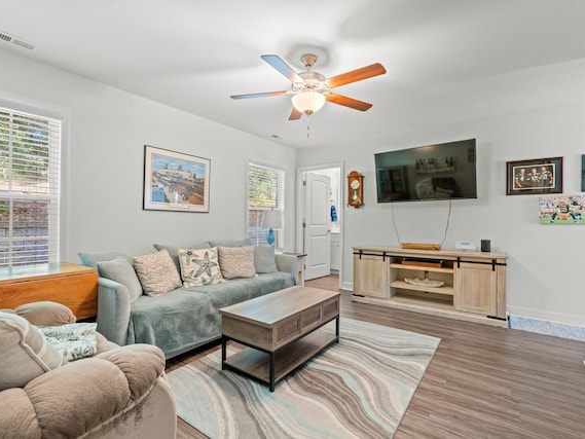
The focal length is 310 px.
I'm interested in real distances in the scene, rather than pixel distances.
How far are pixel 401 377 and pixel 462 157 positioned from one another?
2.76 metres

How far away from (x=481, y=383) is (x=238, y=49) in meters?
3.03

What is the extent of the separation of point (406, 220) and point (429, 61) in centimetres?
243

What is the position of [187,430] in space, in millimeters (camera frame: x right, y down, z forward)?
(-578, 1162, 1684)

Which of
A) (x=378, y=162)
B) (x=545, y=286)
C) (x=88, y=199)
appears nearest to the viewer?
(x=88, y=199)

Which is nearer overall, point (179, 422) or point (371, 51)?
point (179, 422)

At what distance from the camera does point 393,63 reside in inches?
100

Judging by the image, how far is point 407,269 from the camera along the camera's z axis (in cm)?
438

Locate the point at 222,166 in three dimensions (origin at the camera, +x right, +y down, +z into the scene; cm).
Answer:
(-97, -74, 423)

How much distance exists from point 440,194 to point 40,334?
4.09 m

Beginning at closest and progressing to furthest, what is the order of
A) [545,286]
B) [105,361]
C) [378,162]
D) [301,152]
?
[105,361] < [545,286] < [378,162] < [301,152]

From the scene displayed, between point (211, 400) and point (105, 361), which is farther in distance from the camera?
point (211, 400)

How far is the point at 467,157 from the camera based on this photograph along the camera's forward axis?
12.2 ft

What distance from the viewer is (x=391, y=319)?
356cm

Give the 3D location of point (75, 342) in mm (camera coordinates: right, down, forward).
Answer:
(-1039, 591, 1461)

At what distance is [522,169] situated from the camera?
3652 millimetres

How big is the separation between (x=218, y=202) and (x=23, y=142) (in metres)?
2.10

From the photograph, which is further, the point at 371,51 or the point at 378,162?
the point at 378,162

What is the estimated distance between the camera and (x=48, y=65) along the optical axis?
2.64m

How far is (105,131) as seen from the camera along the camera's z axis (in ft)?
9.92

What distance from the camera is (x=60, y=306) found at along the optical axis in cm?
179

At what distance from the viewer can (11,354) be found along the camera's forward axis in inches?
34.1

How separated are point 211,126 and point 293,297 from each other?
261cm
